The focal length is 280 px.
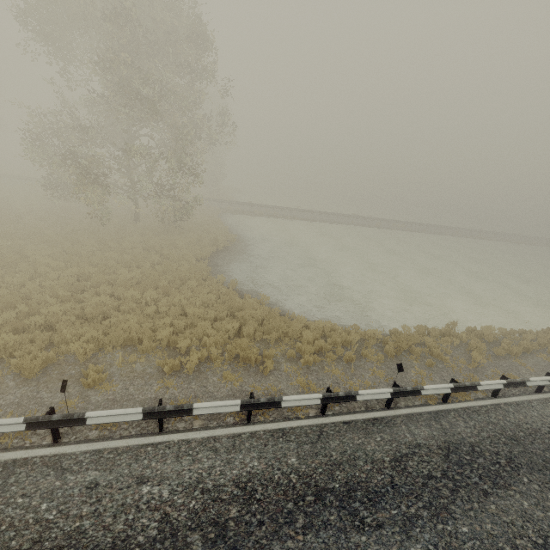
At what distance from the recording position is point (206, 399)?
7.31 m

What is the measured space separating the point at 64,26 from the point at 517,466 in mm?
27352

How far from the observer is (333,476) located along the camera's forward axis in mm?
5668

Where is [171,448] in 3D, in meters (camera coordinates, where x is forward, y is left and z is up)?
(5.80, 2.18, -3.65)

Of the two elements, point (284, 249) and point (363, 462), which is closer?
point (363, 462)

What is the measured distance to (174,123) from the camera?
758 inches

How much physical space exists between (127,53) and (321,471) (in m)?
19.6

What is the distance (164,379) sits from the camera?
303 inches

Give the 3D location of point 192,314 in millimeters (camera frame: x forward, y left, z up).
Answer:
(10617, 3169, -1510)

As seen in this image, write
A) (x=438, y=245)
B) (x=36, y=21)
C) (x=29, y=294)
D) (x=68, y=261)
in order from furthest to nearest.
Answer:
(x=438, y=245), (x=36, y=21), (x=68, y=261), (x=29, y=294)

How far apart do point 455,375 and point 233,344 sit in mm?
7930

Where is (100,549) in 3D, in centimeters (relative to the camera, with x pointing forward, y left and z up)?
(415, 263, -415)

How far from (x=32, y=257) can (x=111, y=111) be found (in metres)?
9.10

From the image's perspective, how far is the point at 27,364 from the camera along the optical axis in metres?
6.91

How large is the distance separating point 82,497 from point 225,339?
5529mm

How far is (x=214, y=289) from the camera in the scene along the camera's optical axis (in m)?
13.5

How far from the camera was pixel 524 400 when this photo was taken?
879cm

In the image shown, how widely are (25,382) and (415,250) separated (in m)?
34.1

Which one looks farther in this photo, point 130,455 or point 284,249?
point 284,249

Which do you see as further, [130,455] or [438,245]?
[438,245]

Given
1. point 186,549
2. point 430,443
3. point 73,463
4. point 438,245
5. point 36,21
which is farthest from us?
point 438,245

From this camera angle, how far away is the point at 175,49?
54.3 feet

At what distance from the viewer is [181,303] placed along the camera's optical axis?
11.4 meters
